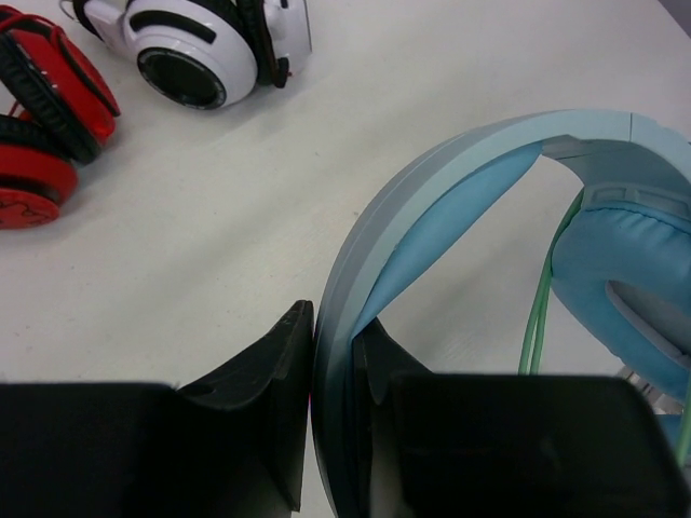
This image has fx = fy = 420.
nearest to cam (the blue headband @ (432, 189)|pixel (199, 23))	blue headband @ (432, 189)
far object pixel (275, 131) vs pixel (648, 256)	pixel (275, 131)
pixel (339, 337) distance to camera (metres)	0.109
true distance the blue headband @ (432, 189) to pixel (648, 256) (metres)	0.093
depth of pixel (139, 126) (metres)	0.350
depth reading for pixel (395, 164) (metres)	0.388
